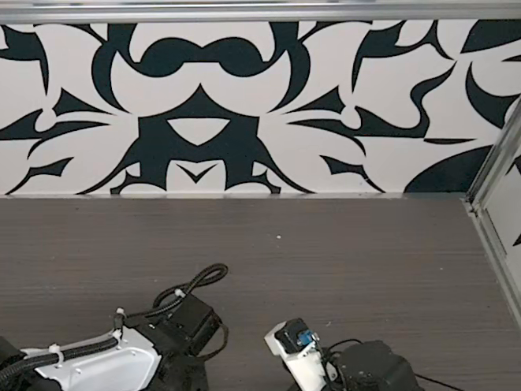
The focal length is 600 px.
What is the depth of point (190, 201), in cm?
124.8
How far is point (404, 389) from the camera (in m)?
0.595
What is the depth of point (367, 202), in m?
1.267
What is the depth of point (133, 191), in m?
1.258
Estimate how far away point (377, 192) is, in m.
1.274
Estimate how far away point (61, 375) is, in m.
0.536
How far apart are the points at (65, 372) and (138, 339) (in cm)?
15.1
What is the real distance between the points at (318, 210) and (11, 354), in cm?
86.7
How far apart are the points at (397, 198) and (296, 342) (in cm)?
71.9
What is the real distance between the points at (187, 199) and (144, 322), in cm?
57.7
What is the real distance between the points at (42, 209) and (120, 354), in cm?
65.7
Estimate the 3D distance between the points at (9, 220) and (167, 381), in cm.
67.9
